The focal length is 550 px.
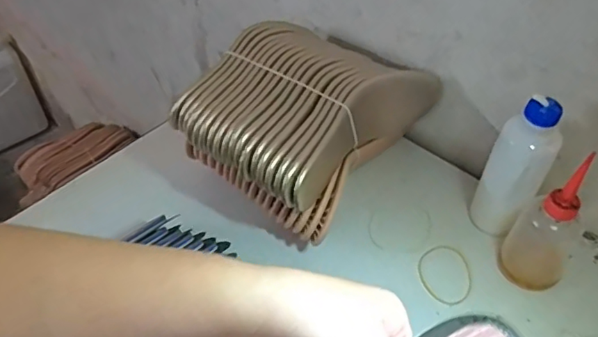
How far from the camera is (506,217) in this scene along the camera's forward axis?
1.919 ft

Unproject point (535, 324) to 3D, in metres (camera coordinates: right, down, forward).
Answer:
(0.236, 0.155, 0.544)

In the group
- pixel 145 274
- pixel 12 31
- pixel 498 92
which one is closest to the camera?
pixel 145 274

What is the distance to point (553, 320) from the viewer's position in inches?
21.47

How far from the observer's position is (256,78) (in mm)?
597

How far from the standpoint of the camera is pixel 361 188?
655 mm

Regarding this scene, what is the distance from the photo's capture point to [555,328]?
539 millimetres

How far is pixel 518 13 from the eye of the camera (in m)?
0.532

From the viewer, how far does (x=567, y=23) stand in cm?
50.5

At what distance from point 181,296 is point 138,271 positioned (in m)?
0.026

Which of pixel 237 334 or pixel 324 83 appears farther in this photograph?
pixel 324 83

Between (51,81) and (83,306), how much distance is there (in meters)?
1.523

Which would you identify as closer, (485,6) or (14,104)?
(485,6)

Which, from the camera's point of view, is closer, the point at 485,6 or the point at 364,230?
the point at 485,6

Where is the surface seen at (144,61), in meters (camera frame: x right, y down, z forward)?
(-0.327, -0.226, 1.154)

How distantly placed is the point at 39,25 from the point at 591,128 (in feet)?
4.666

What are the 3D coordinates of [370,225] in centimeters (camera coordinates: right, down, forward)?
(8.2, 6.6, 62.3)

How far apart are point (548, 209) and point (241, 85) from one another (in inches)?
13.03

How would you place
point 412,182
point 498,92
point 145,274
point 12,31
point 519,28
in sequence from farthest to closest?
point 12,31, point 412,182, point 498,92, point 519,28, point 145,274

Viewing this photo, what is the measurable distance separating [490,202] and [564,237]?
8.2 cm

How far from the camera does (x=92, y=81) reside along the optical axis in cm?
154.0

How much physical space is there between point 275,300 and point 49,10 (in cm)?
137.5

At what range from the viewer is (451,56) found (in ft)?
2.012
